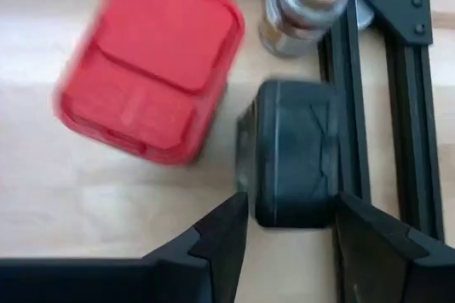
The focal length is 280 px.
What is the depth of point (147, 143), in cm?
9.1
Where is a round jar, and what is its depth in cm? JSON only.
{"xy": [302, 26], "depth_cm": 14.9}
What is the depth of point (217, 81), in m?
0.10
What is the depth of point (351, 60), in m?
0.18
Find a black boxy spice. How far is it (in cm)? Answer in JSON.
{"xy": [294, 153], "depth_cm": 9.8}
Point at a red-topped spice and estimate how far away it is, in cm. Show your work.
Position in the image: (149, 81)
Opposite edges: (82, 40), (221, 92)
Span in pixels = √((221 − 82)² + (92 − 40)²) = 148 px
True span ≈ 4.8 cm
Distance from the camera = focal length × true span / span in pixels = 280 × 4.8 / 148 = 9.1 cm
